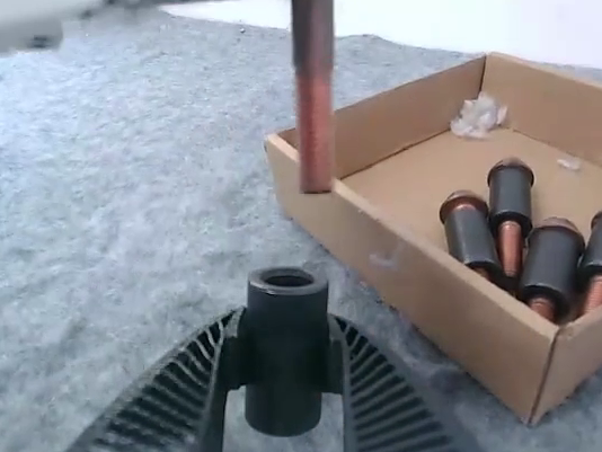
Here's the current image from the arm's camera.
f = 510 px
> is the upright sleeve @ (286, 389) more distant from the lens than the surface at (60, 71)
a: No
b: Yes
a: No
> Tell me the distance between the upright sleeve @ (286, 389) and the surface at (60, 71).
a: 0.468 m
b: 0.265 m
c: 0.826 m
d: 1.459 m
a: 0.468 m
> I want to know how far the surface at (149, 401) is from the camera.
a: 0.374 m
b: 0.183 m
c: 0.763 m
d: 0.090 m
d: 0.090 m
